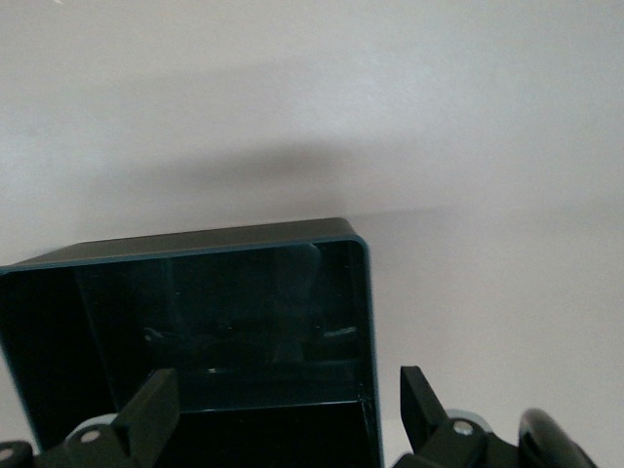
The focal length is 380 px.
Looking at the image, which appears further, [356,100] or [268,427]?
[268,427]

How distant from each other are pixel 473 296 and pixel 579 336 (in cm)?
13.2

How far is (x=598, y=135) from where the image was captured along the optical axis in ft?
1.179

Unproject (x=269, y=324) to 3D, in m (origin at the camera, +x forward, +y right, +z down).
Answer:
(0.423, -0.050, 0.099)

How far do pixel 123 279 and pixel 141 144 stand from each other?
0.149 m

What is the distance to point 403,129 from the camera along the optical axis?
364mm

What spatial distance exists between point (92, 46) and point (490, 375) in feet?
1.778

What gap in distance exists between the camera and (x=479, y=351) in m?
0.425

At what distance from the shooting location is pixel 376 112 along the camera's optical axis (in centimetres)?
36.1

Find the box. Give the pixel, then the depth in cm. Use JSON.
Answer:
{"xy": [195, 321], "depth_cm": 42.5}

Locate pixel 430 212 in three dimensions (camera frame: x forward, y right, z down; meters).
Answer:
(0.385, 0.118, -0.024)

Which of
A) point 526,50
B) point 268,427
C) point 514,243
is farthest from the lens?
point 268,427

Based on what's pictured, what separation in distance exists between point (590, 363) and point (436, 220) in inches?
9.83

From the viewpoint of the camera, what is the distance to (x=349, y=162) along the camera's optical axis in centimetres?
37.4

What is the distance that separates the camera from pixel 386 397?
44.7cm

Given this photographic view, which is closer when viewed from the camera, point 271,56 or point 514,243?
point 271,56

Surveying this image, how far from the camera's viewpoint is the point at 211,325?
0.426m

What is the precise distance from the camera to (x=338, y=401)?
0.448 meters
